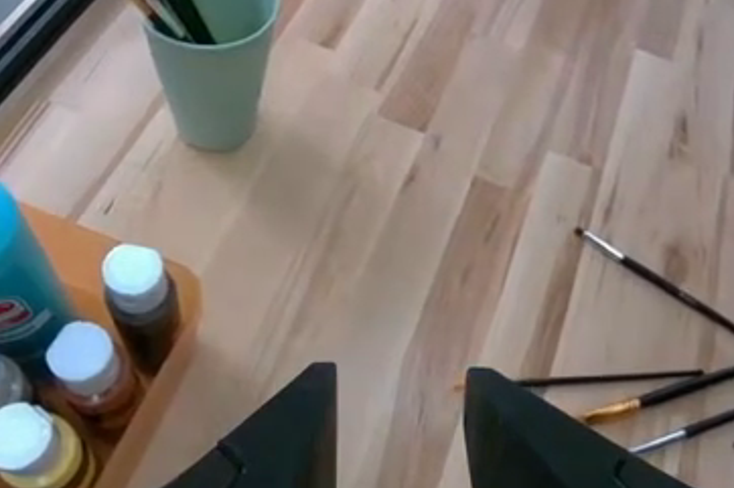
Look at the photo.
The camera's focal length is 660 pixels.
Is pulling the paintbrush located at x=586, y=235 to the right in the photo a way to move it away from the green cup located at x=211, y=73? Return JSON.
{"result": "yes"}

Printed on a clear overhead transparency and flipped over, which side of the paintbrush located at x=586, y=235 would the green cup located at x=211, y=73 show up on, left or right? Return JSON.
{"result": "right"}

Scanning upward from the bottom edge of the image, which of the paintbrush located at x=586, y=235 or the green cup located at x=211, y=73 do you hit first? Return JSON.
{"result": "the paintbrush"}

